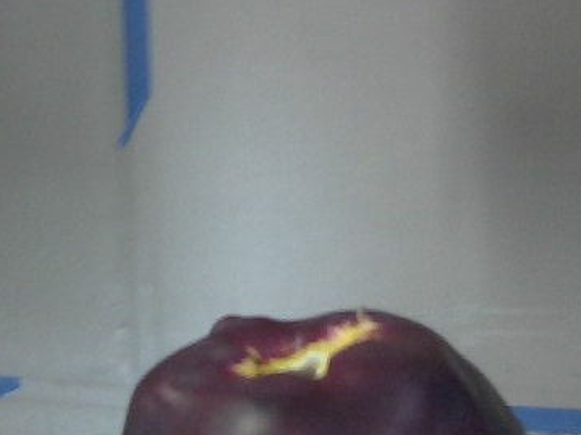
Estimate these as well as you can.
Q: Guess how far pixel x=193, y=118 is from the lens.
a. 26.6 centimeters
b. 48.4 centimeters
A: a
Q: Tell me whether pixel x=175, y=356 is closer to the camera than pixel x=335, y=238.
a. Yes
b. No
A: a
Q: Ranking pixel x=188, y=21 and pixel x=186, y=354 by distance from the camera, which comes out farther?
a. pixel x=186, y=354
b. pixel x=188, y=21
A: b
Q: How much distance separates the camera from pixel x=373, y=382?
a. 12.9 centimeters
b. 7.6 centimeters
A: a
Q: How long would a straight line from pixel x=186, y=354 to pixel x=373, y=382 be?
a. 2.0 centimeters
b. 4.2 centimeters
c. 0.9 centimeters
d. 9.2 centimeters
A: b
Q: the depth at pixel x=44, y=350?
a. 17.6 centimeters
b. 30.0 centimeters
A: b
